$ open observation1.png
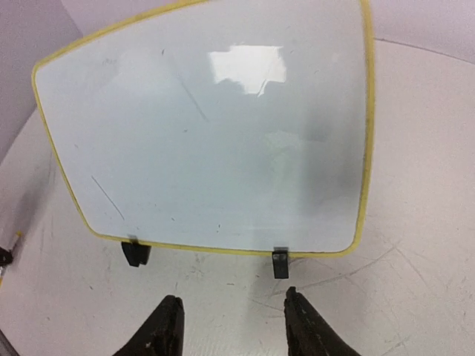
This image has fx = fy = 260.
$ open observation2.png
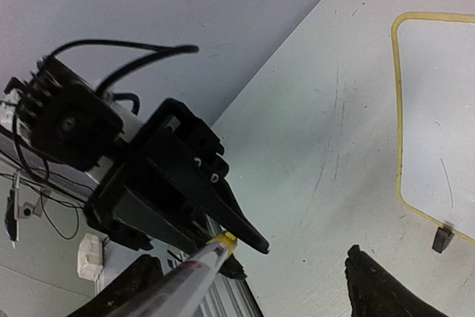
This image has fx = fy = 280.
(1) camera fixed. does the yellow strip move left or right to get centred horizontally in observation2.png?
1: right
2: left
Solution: 2: left
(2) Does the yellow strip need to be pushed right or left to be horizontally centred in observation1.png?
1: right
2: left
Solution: 1: right
